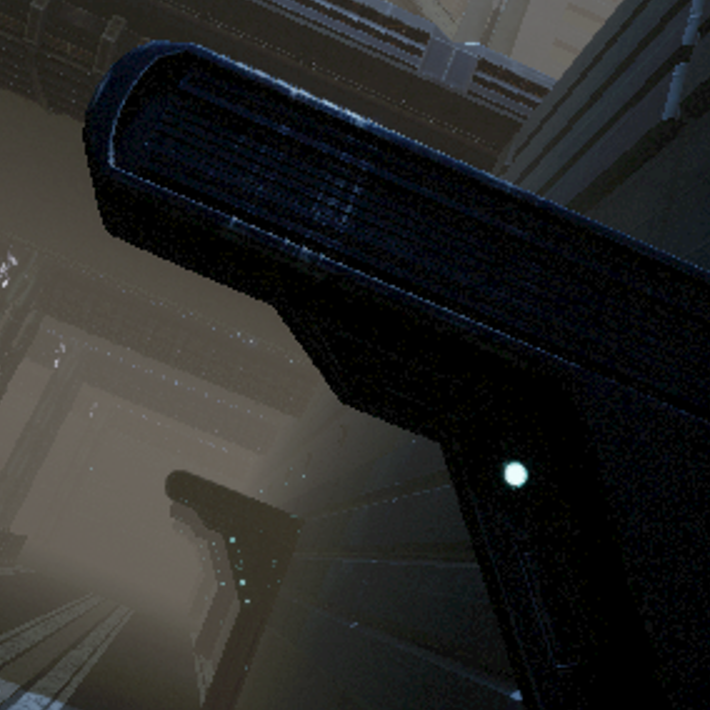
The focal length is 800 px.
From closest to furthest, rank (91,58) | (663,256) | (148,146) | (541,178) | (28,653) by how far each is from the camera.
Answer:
(148,146)
(663,256)
(541,178)
(91,58)
(28,653)

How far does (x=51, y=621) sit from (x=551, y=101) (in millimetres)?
20824

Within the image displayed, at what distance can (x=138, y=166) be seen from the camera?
120 inches

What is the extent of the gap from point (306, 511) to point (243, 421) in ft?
90.2

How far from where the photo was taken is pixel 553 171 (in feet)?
35.1

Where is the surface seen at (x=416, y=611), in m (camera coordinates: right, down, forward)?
(0.66, 2.77, 8.97)

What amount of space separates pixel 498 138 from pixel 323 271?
12744 millimetres

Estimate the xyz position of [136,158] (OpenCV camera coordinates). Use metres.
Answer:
(-0.85, -0.77, 3.05)

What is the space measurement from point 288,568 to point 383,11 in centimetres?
1306

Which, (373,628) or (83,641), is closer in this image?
(373,628)

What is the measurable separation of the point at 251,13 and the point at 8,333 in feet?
73.7

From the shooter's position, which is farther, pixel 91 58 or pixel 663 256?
pixel 91 58

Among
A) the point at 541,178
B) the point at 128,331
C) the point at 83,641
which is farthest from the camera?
the point at 128,331

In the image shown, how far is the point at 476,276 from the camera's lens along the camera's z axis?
126 inches

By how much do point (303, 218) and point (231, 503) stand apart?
17950 millimetres

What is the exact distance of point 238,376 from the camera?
110ft

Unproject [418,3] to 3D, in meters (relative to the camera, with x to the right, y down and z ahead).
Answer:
(2.49, -14.01, 30.87)

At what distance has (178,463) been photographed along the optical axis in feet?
228

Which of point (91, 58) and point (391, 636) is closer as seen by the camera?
point (391, 636)

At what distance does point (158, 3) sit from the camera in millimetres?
14093

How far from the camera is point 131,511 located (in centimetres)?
6798

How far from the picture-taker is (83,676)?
1814 cm

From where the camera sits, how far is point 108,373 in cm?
4699
